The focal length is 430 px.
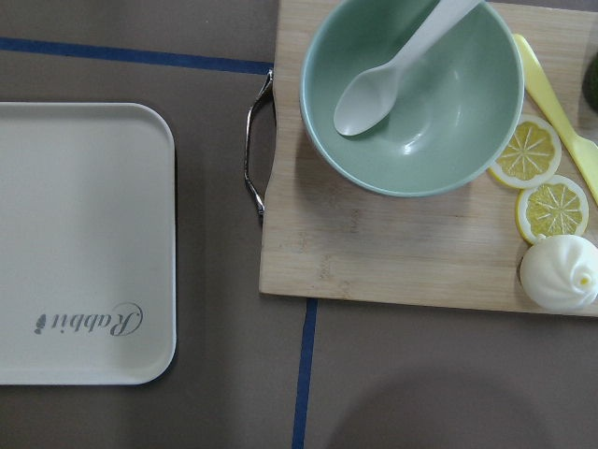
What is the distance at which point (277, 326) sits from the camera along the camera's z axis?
1.149 ft

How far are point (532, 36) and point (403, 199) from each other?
16.3cm

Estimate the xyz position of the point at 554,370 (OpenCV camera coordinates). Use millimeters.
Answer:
(209, 122, 355)

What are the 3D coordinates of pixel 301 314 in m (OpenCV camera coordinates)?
(0.001, 0.074, 0.350)

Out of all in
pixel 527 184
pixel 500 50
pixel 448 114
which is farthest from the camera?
pixel 527 184

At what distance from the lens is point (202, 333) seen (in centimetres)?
35.0

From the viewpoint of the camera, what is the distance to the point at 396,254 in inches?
13.45

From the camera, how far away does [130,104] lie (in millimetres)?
341

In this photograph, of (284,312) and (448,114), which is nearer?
(448,114)

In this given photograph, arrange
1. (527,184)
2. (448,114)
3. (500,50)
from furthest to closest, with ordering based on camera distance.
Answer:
(527,184) → (448,114) → (500,50)

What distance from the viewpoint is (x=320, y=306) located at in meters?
0.350

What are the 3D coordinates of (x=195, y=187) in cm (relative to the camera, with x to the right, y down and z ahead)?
(-8.4, -2.8, 34.6)

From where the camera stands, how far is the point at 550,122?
0.341 metres

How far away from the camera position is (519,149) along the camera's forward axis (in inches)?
13.37

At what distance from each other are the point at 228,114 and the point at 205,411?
24.0cm

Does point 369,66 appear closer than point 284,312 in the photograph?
Yes

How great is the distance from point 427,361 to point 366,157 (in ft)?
0.574

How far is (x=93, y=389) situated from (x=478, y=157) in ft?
1.119

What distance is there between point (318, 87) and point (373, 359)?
21.7 cm

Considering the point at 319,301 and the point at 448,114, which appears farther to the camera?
the point at 319,301

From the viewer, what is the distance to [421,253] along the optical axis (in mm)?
342

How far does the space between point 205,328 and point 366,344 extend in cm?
13.2

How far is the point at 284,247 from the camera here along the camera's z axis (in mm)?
340
